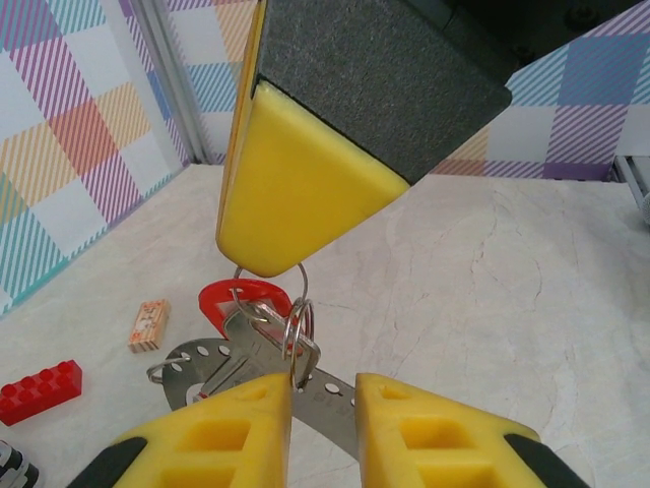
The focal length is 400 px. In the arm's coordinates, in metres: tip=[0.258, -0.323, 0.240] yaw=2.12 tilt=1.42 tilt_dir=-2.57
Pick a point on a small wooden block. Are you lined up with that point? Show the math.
Small wooden block: pixel (149, 325)
Spot straight below the gripper: below the image
Gap right in the image ≈ -0.210 m
Gap up in the image ≈ 0.240 m
Image right, in the arm's axes = (cos(yaw), sin(yaw)) = (cos(2.12), sin(2.12)) = (-0.522, 0.853)
Image up, in the arm's axes = (-sin(yaw), cos(yaw)) = (-0.853, -0.522)
Move = gap right * image right + gap up * image up = -0.210 * (-0.522, 0.853) + 0.240 * (-0.853, -0.522) = (-0.095, -0.304) m
New position = tip + move = (0.258, -0.323) + (-0.095, -0.304) = (0.163, -0.627) m
Length of the move = sqrt((-0.095)^2 + (-0.304)^2) = 0.318 m
Lined up (within 0.02 m)? 0.318 >= 0.02, so no
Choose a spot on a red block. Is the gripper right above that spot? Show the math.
Red block: pixel (41, 391)
Spot straight below the gripper: below the image
Gap right in the image ≈ -0.286 m
Gap up in the image ≈ 0.166 m
Image right, in the arm's axes = (cos(yaw), sin(yaw)) = (cos(2.12), sin(2.12)) = (-0.522, 0.853)
Image up, in the arm's axes = (-sin(yaw), cos(yaw)) = (-0.853, -0.522)
Move = gap right * image right + gap up * image up = -0.286 * (-0.522, 0.853) + 0.166 * (-0.853, -0.522) = (0.008, -0.331) m
New position = tip + move = (0.258, -0.323) + (0.008, -0.331) = (0.266, -0.654) m
Length of the move = sqrt(0.008^2 + (-0.331)^2) = 0.331 m
Lined up (within 0.02 m)? 0.331 >= 0.02, so no
